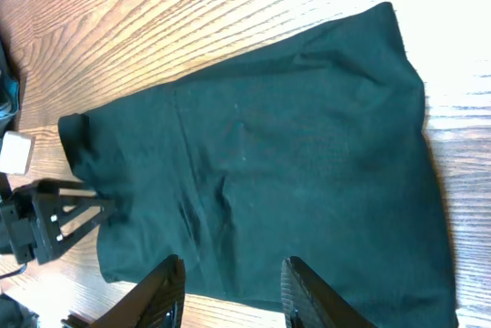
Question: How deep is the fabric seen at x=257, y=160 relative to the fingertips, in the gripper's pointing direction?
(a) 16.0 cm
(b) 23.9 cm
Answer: a

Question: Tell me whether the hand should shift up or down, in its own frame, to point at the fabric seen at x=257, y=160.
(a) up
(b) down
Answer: b

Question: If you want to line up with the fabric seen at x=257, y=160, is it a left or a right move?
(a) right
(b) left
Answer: a

